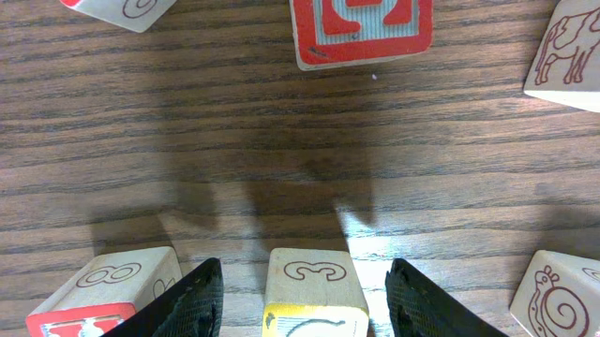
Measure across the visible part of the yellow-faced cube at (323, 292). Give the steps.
Physical size ≈ 2.9 cm
Opposite edges: (265, 292), (363, 292)
Apparent size = 363 - 265 = 98 px
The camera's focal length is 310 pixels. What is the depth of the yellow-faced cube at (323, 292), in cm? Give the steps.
Depth = focal length * physical size / apparent size = 310 * 2.9 / 98 = 9.2 cm
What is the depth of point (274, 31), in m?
0.093
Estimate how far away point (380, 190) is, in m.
0.107
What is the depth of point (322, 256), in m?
0.108
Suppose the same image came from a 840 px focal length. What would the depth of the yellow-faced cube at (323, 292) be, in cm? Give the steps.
Depth = focal length * physical size / apparent size = 840 * 2.9 / 98 = 24.9 cm
